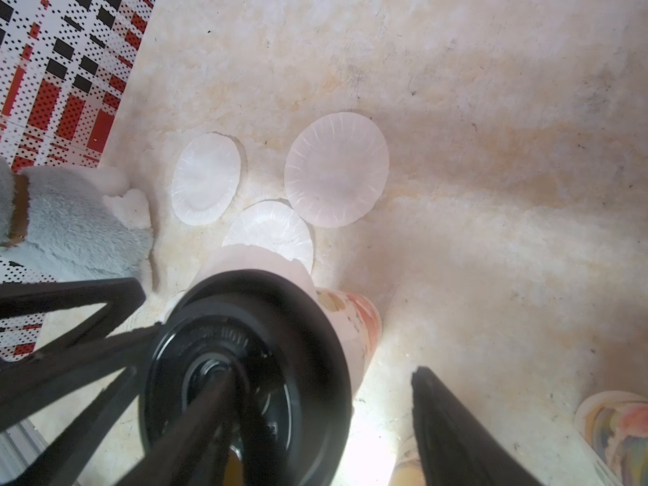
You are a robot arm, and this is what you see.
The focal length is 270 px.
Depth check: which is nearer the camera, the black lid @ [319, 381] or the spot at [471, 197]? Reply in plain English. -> Comparing the black lid @ [319, 381] and the spot at [471, 197], the smaller distance from the camera belongs to the black lid @ [319, 381].
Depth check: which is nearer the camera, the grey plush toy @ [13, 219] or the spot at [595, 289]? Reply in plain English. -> Comparing the grey plush toy @ [13, 219] and the spot at [595, 289], the smaller distance from the camera belongs to the spot at [595, 289].
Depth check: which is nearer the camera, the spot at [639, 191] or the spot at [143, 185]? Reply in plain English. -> Comparing the spot at [639, 191] and the spot at [143, 185], the smaller distance from the camera belongs to the spot at [639, 191].
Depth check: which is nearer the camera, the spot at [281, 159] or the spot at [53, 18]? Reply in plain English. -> Comparing the spot at [281, 159] and the spot at [53, 18], the smaller distance from the camera belongs to the spot at [281, 159].
